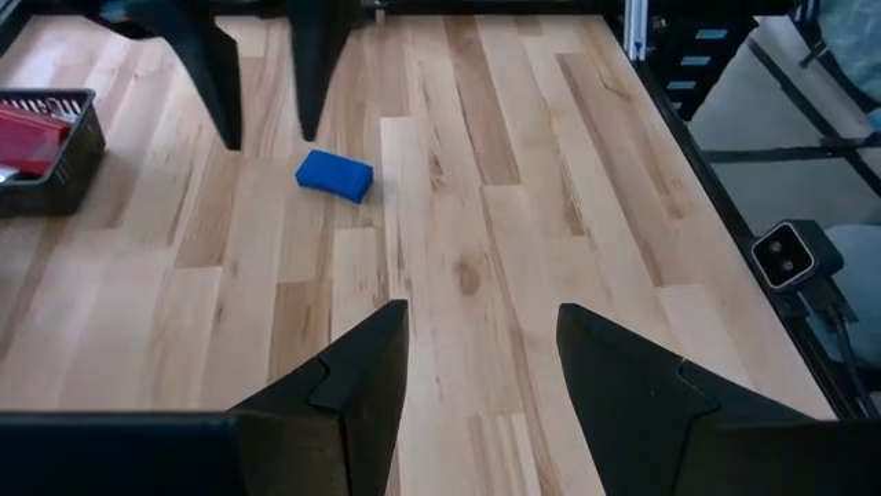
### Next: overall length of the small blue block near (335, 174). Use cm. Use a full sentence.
In real life, the small blue block near (335, 174) is about 6.5 cm long.

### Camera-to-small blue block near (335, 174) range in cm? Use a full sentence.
From the viewpoint of this photo, the small blue block near (335, 174) is 39.8 cm away.

